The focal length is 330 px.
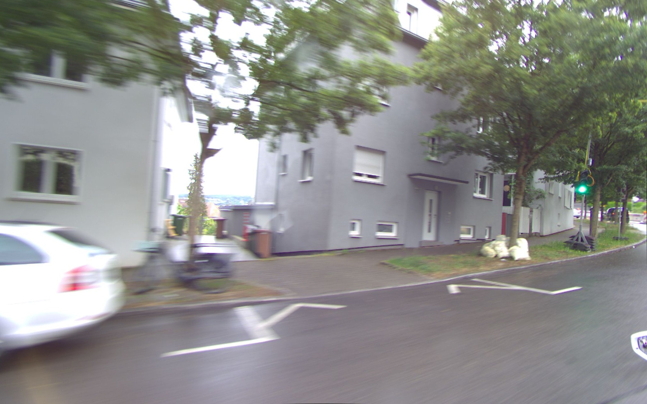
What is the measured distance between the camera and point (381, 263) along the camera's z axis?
9.46 meters

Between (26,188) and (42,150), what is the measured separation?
120cm

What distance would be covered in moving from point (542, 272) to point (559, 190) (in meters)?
18.4

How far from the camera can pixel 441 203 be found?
564 inches

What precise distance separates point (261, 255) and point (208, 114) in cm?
500

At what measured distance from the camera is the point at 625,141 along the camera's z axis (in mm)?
14757

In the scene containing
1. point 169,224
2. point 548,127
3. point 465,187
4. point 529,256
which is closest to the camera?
point 548,127

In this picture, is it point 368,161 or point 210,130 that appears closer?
point 210,130

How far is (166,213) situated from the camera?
1441 cm

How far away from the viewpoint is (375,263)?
30.5 ft

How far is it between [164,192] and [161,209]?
79cm

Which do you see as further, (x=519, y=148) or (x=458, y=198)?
(x=458, y=198)

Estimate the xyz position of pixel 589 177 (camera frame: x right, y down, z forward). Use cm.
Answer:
(1325, -129, 1669)

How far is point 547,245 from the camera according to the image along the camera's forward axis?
1330 centimetres

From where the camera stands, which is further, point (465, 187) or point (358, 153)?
point (465, 187)

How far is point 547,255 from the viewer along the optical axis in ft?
36.3

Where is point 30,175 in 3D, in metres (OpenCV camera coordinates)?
(-9.29, -0.88, 10.43)

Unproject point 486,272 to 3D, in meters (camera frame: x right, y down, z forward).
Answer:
(4.26, 1.74, 8.80)

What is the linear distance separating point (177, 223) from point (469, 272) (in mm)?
12552

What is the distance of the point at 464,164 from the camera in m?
15.1

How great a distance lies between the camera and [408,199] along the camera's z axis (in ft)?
43.6

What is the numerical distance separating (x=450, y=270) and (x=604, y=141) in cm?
1292

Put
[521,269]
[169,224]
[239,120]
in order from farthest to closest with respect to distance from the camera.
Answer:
[169,224]
[521,269]
[239,120]
